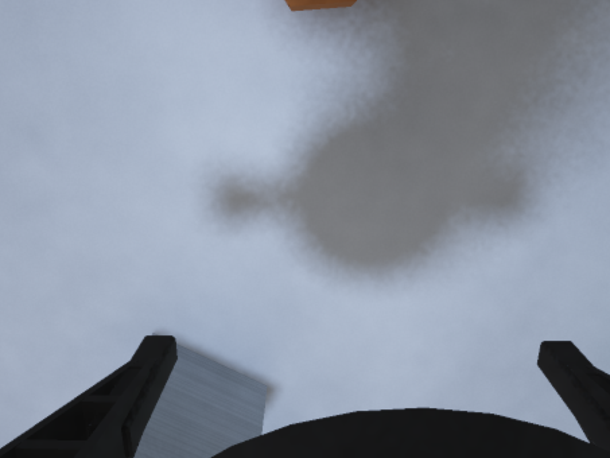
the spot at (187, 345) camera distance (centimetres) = 23.0
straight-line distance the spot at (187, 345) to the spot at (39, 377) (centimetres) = 7.6
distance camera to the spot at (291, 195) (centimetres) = 20.5
